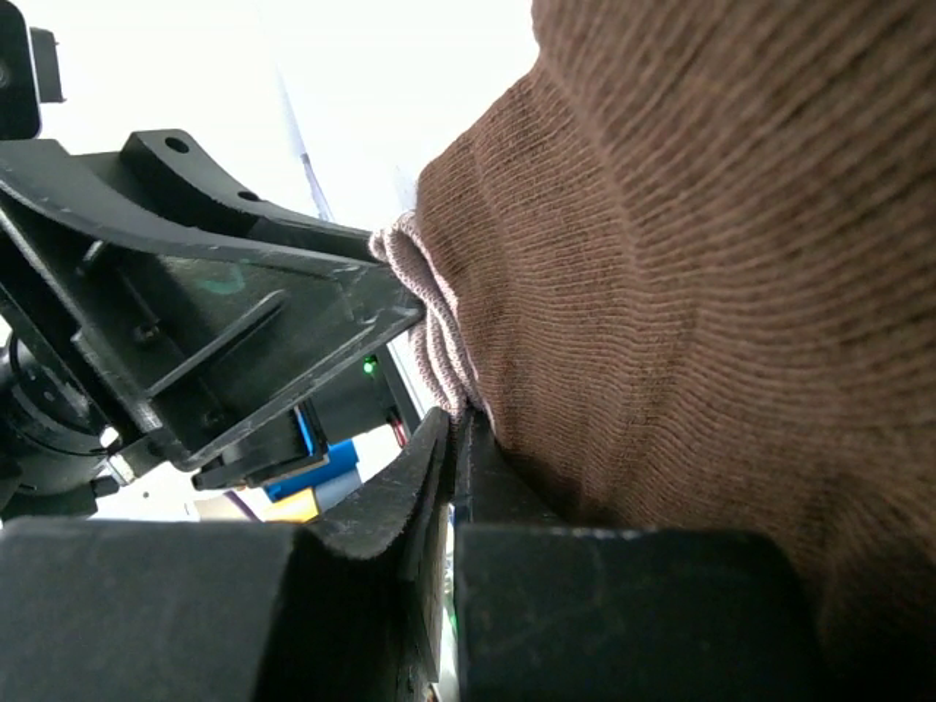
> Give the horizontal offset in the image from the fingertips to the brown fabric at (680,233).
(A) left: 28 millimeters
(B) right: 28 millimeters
(B) right: 28 millimeters
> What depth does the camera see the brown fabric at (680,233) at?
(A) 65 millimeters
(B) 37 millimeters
(A) 65 millimeters
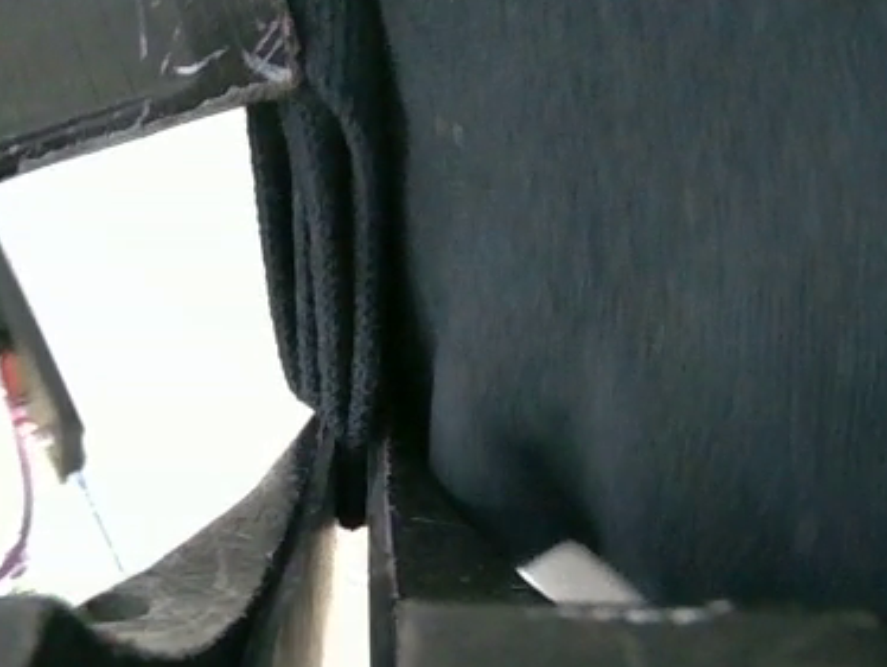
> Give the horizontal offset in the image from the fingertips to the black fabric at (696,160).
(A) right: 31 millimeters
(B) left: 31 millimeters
(A) right: 31 millimeters
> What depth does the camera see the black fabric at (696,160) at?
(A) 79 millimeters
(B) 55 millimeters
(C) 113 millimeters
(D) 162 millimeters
(A) 79 millimeters
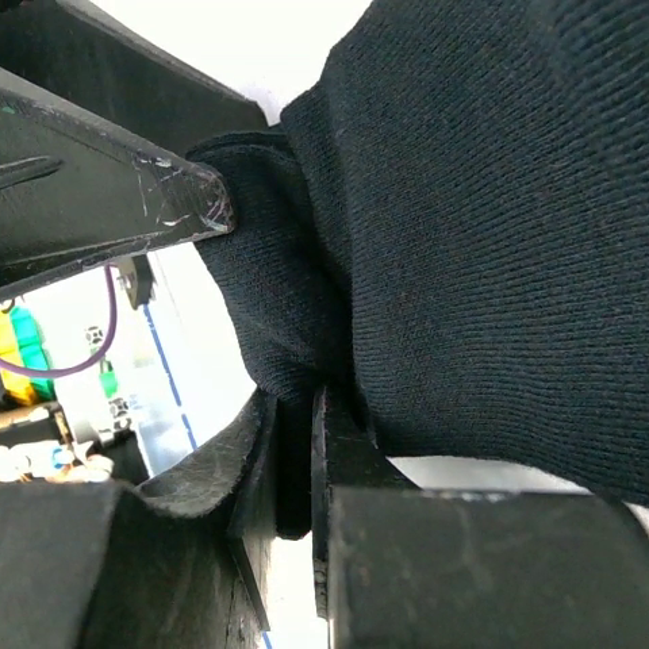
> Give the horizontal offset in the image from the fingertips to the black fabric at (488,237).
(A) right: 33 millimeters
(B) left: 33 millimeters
(A) right: 33 millimeters
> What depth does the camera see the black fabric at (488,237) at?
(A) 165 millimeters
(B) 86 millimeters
(B) 86 millimeters
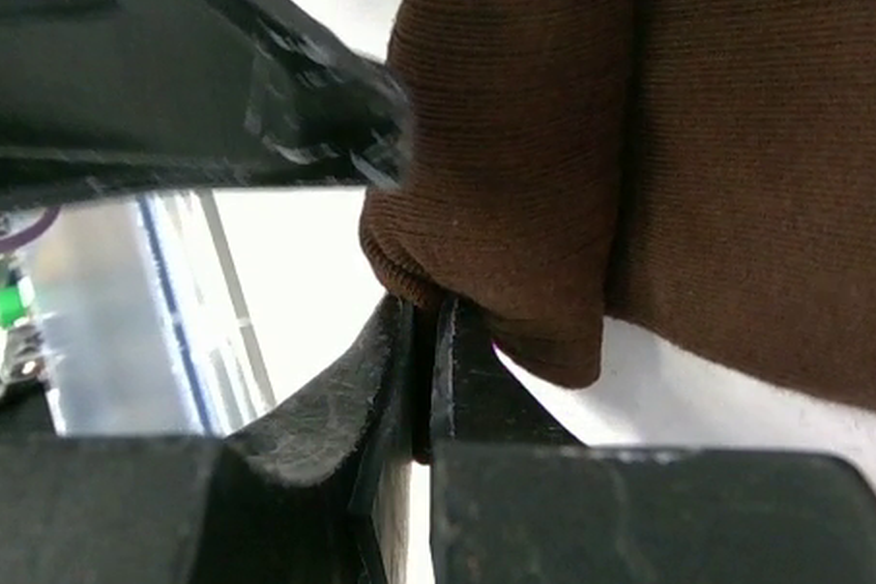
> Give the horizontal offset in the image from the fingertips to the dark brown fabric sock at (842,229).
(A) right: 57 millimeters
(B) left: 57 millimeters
(A) right: 57 millimeters
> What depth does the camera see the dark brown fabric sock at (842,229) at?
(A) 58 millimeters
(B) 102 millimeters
(B) 102 millimeters
